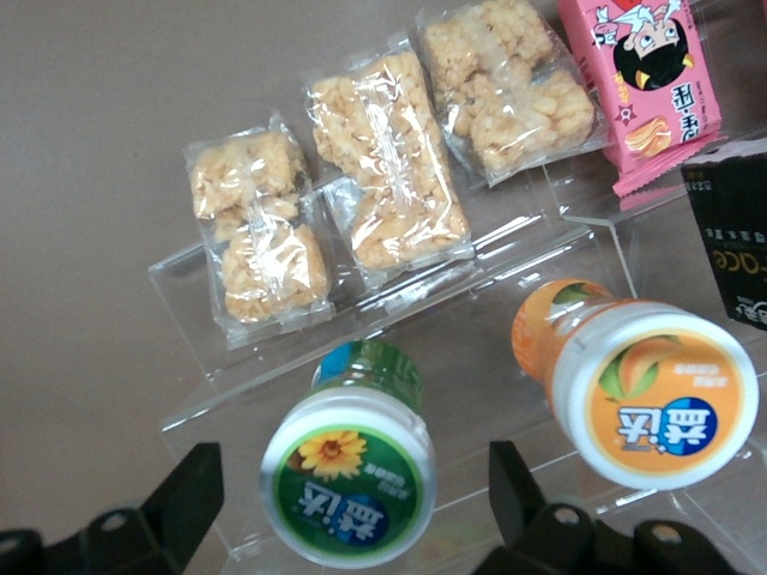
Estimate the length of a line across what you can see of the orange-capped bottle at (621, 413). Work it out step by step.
Actual span ≈ 5.4 cm
Opposite edges: (603, 476), (655, 302)
Span in pixels = √((655 − 603)² + (476 − 302)²) = 182 px
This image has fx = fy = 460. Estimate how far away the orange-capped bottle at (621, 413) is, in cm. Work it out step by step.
Distance from the camera = focal length × actual span / span in pixels = 460 × 5.4 / 182 = 13.6 cm
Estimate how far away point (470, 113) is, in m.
0.245
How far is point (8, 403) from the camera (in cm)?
32.7
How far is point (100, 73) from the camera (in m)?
0.293
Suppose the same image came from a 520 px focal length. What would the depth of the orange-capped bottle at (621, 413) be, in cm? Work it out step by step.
Distance from the camera = focal length × actual span / span in pixels = 520 × 5.4 / 182 = 15.4 cm
